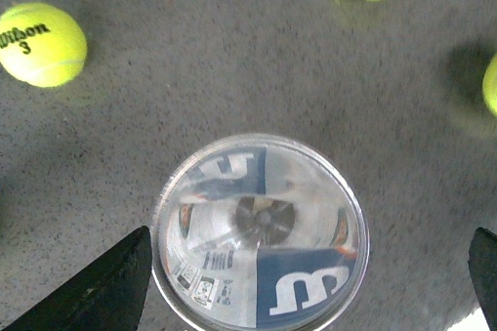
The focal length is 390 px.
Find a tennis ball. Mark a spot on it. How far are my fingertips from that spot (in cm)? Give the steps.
Where the fingertips would meet: pixel (305, 244), depth ≈ 10.2 cm
Tennis ball: pixel (40, 43), depth ≈ 30.4 cm
Forward = object depth - fingertip depth = 30.4 - 10.2 = 20.2 cm
Right of the fingertips ≈ -19.0 cm
Down from the fingertips ≈ -11.5 cm
Straight-line distance = √(forward² + right² + down²) = √(20.2² + (-19.0)² + (-11.5)²) = 30.0 cm
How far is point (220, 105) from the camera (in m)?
0.358
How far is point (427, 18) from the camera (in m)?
0.368
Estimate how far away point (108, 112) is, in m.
0.357
